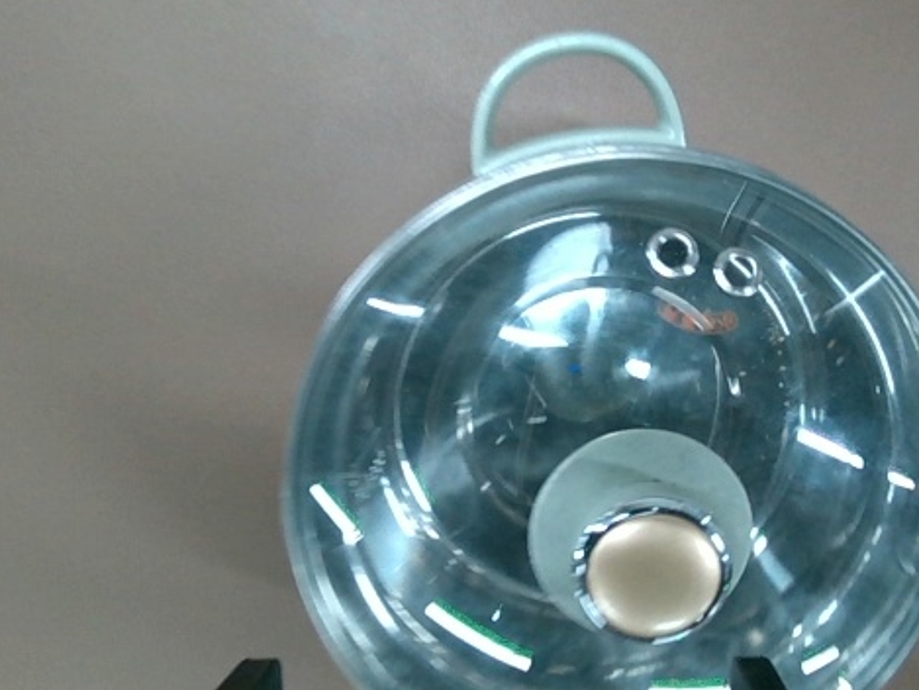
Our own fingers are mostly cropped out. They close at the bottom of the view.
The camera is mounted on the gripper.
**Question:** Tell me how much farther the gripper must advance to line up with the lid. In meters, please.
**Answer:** 0.083 meters in the pointing direction.

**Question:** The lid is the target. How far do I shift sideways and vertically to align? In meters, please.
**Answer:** That's 0.034 meters to the right and 0.039 meters up.

